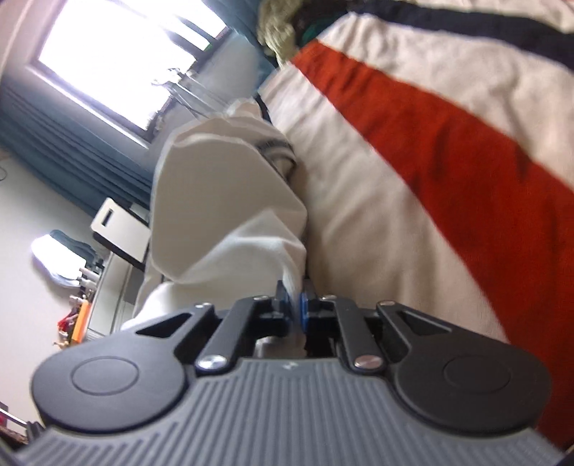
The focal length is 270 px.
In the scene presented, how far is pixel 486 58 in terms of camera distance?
0.590 ft

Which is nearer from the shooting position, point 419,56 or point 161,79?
point 419,56

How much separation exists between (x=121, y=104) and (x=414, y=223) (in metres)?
2.221

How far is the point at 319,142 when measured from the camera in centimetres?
33.9

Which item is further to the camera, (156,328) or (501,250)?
(501,250)

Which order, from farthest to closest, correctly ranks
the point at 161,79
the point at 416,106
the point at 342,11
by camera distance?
1. the point at 161,79
2. the point at 342,11
3. the point at 416,106

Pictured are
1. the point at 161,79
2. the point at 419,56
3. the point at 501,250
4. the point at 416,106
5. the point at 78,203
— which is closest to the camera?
the point at 501,250

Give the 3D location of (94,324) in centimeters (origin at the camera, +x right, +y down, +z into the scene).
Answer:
(-99.3, 50.9, 100.3)

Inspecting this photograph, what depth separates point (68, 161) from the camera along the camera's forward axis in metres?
1.543

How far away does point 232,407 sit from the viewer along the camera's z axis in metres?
0.044

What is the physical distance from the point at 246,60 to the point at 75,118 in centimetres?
141.1

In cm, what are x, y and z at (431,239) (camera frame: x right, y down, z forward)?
(9.4, 1.1, 16.3)

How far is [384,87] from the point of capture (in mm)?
294

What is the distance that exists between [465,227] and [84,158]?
2310mm

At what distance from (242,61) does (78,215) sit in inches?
72.43

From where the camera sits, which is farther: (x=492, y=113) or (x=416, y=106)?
(x=416, y=106)

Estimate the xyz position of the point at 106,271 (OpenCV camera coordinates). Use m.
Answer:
(-1.081, 0.279, 1.266)

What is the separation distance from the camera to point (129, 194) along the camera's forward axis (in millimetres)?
1833

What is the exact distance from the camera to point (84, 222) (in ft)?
5.861

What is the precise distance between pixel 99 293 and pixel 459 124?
62.87 inches

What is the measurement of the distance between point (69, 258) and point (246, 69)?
1886 mm

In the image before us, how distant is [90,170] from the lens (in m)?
1.647

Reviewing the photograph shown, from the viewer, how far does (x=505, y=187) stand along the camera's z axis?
13.1cm
